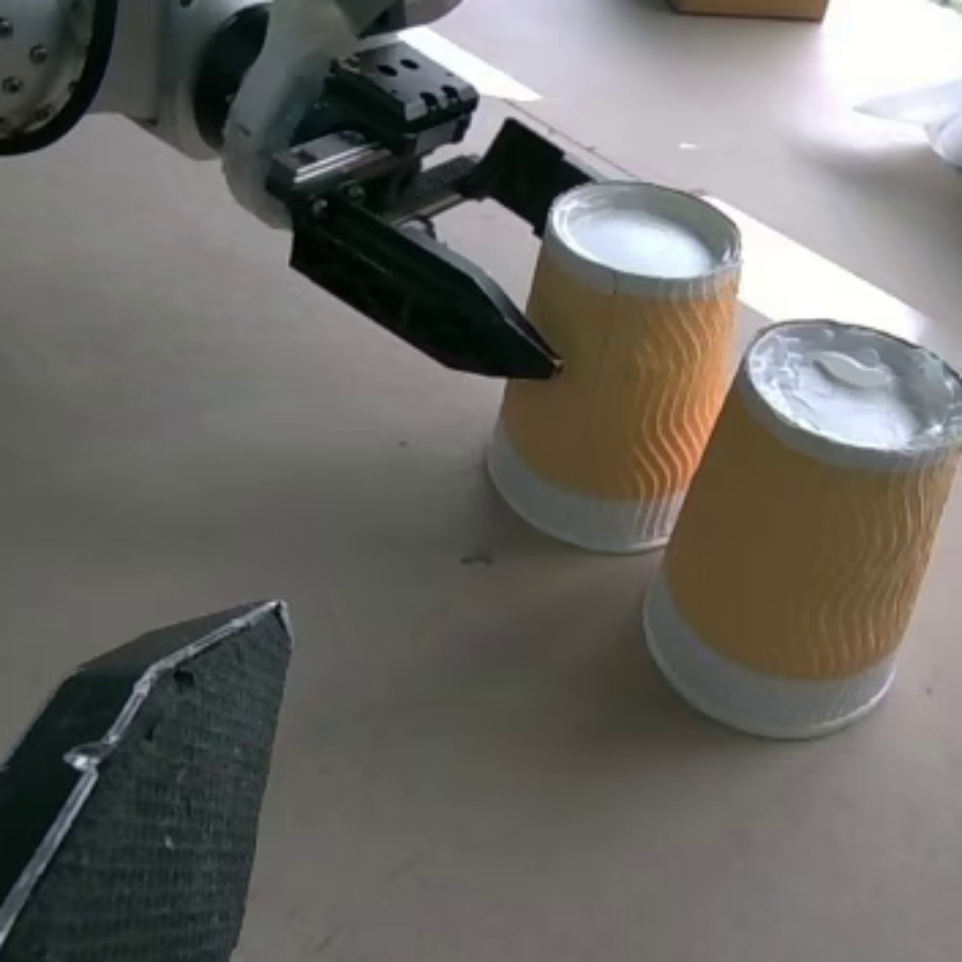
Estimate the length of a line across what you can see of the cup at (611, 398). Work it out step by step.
Physical size ≈ 10.3 cm
Endpoints: (574, 542), (666, 188)
Apparent size = √((666 − 574)² + (542 − 188)²) = 366 px
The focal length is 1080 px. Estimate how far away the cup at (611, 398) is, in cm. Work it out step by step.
Depth = focal length × physical size ÷ apparent size = 1080 × 10.3 ÷ 366 = 30.4 cm
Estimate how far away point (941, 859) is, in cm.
25.3
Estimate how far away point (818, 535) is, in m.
0.247
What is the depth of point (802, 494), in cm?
24.4
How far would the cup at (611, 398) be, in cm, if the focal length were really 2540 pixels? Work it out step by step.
Depth = focal length × physical size ÷ apparent size = 2540 × 10.3 ÷ 366 = 71.5 cm
